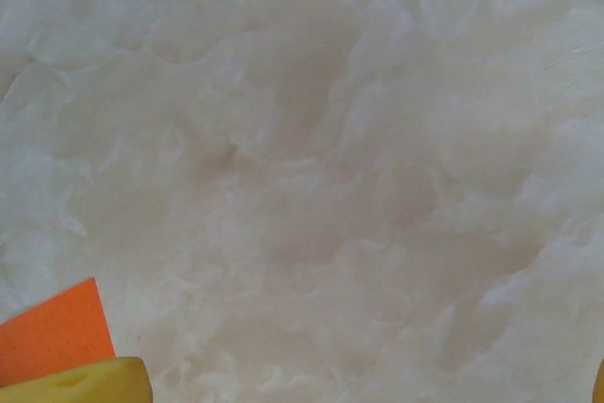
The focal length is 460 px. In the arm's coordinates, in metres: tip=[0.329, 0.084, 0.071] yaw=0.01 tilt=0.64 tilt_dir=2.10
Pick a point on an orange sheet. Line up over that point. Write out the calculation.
Orange sheet: at (60, 336)
Going straight down, the gripper lands at: (436, 331)
Error right in the image ≈ -0.172 m
Error up in the image ≈ -0.011 m
Image right, in the arm's axes = (cos(yaw), sin(yaw)) = (cos(0.01), sin(0.01)) = (1.000, 0.010)
Image up, in the arm's axes = (-sin(yaw), cos(yaw)) = (-0.010, 1.000)
Move = error right × image right + error up × image up = -0.172 × (1.000, 0.010) + (-0.011) × (-0.010, 1.000) = (-0.172, -0.013) m
New position = tip + move = (0.329, 0.084) + (-0.172, -0.013) = (0.157, 0.071) m
Distance to move = √((-0.172)² + (-0.013)²) = 0.172 m
Lined up before the move (within 0.02 m)? 0.172 ≥ 0.02, so no
